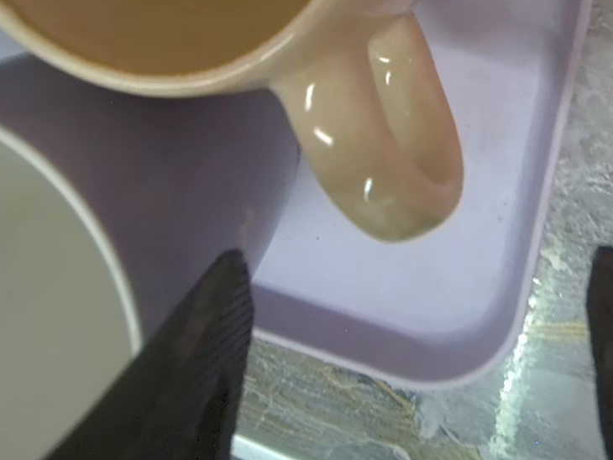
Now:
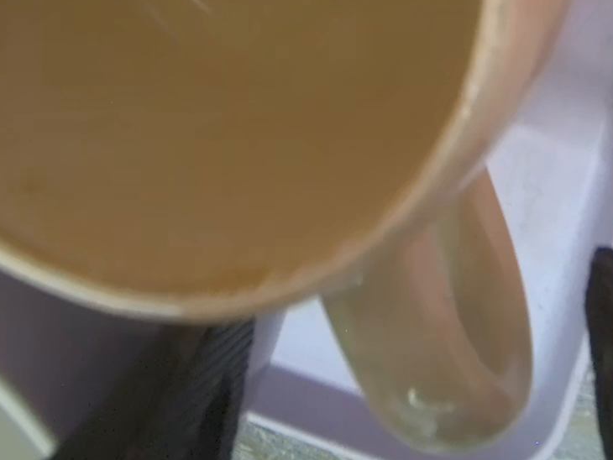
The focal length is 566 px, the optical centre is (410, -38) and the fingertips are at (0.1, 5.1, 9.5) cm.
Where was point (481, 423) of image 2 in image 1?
[418, 214]
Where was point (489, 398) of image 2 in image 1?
[426, 197]
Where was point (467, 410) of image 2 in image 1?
[404, 202]
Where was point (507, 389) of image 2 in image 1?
[443, 195]
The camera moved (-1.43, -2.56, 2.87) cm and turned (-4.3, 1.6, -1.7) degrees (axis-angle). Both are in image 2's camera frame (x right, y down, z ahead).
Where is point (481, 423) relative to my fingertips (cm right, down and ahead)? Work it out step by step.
Match in image 1: (418, 214)
Lens distortion: small
With the camera's turn undone = (418, 214) rotated by (4.3, -1.6, 1.7) degrees = (396, 165)
Shift in y = 165 - 423 = -258 px
Pixels from centre = 165 - (-38) = 203 px
Depth = (focal length × move down - pixels from centre × move ahead) / shift = (566 × (-2.56) - 203 × 2.87) / (-258) = (-1448.96 - 582.61) / (-258) = -2031.57 / (-258) = 7.9 cm
Right of the camera ≈ 1.0 cm
Down from the camera ≈ 6.0 cm
From the fingertips = (right, down, depth) - fingertips = (1.0, 6.0, 7.9) - (0.1, 5.1, 9.5) = (0.9, 0.9, -1.6) cm
Between the fingers? yes
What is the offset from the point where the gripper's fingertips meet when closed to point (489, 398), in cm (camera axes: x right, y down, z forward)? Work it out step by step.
Match in image 1: (426, 197)
Lens distortion: small
With the camera's turn undone = (426, 197) rotated by (4.3, -1.6, 1.7) degrees = (404, 149)
Shift in y = 149 - 398 = -249 px
Pixels from centre = 149 - (-38) = 187 px
Depth = (focal length × move down - pixels from centre × move ahead) / shift = (566 × (-2.56) - 187 × 2.87) / (-249) = (-1448.96 - 536.69) / (-249) = -1985.65 / (-249) = 8.0 cm
Right of the camera ≈ 1.1 cm
Down from the camera ≈ 5.7 cm
From the fingertips = (right, down, depth) - fingertips = (1.1, 5.7, 8.0) - (0.1, 5.1, 9.5) = (1.0, 0.6, -1.5) cm
Between the fingers? yes
